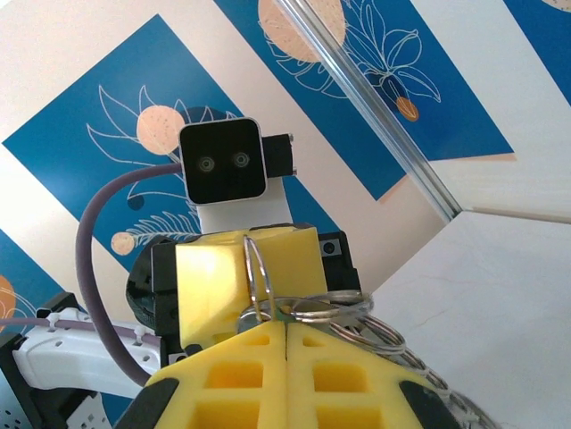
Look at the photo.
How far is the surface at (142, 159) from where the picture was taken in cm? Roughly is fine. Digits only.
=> 74
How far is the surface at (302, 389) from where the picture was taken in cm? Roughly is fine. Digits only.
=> 6
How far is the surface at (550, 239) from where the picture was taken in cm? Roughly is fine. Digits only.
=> 53
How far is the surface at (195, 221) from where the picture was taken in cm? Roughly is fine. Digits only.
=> 77
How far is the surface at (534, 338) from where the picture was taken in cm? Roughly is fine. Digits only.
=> 42
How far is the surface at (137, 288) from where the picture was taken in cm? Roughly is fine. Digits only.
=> 25
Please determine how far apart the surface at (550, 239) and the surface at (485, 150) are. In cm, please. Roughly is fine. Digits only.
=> 17
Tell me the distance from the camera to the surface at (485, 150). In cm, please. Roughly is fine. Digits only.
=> 60
